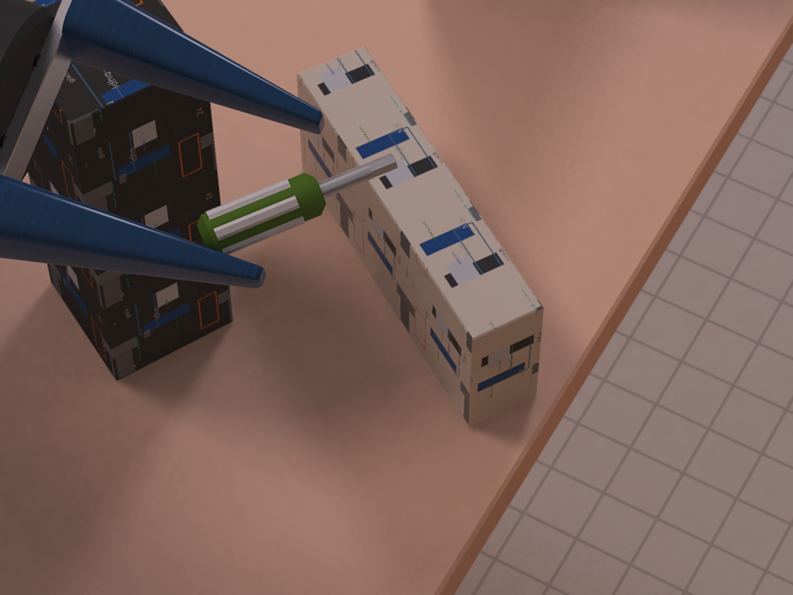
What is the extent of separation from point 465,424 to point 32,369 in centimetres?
22.0

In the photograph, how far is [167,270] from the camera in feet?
3.03

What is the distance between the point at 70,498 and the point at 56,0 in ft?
0.82

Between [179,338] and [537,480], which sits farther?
[537,480]

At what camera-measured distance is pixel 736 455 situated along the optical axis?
2.06 metres

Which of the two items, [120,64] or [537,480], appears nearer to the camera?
[120,64]

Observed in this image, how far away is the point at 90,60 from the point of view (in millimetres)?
957

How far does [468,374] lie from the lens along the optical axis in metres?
1.20

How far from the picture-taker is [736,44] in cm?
137.7

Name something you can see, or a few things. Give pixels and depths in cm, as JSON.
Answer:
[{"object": "box", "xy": [423, 241], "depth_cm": 120.6}]

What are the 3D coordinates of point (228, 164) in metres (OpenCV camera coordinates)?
(-0.089, -0.070, 1.333)

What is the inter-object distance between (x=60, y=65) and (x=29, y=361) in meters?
0.34

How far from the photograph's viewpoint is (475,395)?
1.22m

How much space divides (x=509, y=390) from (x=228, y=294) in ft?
0.49

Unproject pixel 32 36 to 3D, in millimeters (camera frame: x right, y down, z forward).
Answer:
(-134, -96, 926)

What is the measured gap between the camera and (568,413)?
208.6cm

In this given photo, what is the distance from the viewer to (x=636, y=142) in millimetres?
1340
